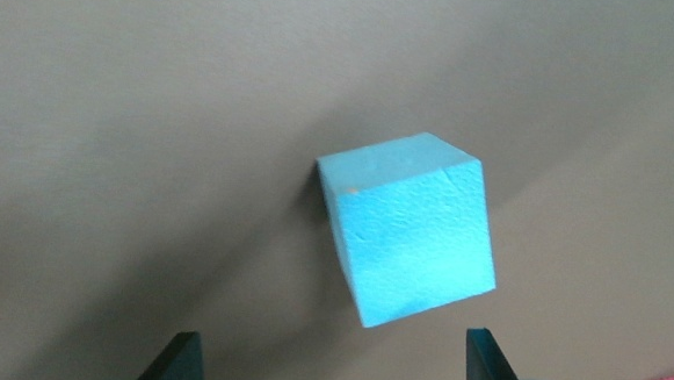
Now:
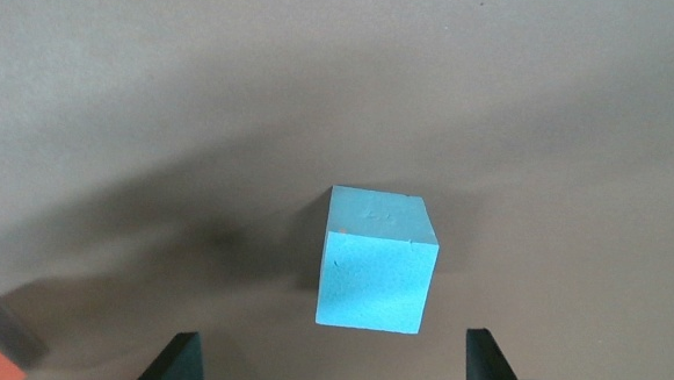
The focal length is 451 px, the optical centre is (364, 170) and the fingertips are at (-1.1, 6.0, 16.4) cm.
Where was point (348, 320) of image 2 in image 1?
[404, 306]
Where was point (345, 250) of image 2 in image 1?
[365, 213]
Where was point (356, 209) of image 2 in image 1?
[358, 167]
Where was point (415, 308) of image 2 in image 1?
[482, 255]
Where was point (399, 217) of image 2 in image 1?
[414, 155]
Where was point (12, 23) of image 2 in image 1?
out of view
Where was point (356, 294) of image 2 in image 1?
[402, 267]
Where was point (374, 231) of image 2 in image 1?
[392, 177]
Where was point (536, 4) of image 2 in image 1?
out of view
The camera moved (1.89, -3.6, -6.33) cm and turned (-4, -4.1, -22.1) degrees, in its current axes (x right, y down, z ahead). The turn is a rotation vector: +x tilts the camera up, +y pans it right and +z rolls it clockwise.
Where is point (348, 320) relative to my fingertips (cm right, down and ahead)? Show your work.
In image 1: (404, 306)
Lens distortion: small
With the camera's turn undone = (404, 306) rotated by (4, 4.1, 22.1) degrees = (387, 285)
Disparity in x = 387 - 348 = 39 px
Pixels from centre = 387 - 364 = 23 px
Depth = (focal length × move right - pixels from centre × move ahead) / disparity = (451 × 1.89 - 23 × (-6.33)) / 39 = (852.39 - (-145.59)) / 39 = 997.98 / 39 = 25.6 cm
Right of the camera = (x - centre x) × depth / focal length = (348 - 364) × 25.6 / 451 = -0.9 cm
Down from the camera = (y - centre y) × depth / focal length = (320 - 170) × 25.6 / 451 = 8.5 cm
From the fingertips = (right, down, depth) - fingertips = (-0.9, 8.5, 25.6) - (-1.1, 6.0, 16.4) = (0.2, 2.5, 9.2) cm
Would the fingertips close on that exact spot? no
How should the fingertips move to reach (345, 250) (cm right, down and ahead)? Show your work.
In image 1: (365, 213)
Lens distortion: small
With the camera's turn undone = (365, 213) rotated by (4, 4.1, 22.1) degrees = (386, 186)
Disparity in y = 186 - 250 = -64 px
Pixels from centre = 186 - 170 = 16 px
Depth = (focal length × move down - pixels from centre × move ahead) / disparity = (451 × (-3.6) - 16 × (-6.33)) / (-64) = (-1623.6 - (-101.28)) / (-64) = -1522.32 / (-64) = 23.8 cm
Right of the camera = (x - centre x) × depth / focal length = (345 - 364) × 23.8 / 451 = -1.0 cm
Down from the camera = (y - centre y) × depth / focal length = (250 - 170) × 23.8 / 451 = 4.2 cm
From the fingertips = (right, down, depth) - fingertips = (-1.0, 4.2, 23.8) - (-1.1, 6.0, 16.4) = (0.1, -1.8, 7.4) cm
Would the fingertips close on that exact spot? no
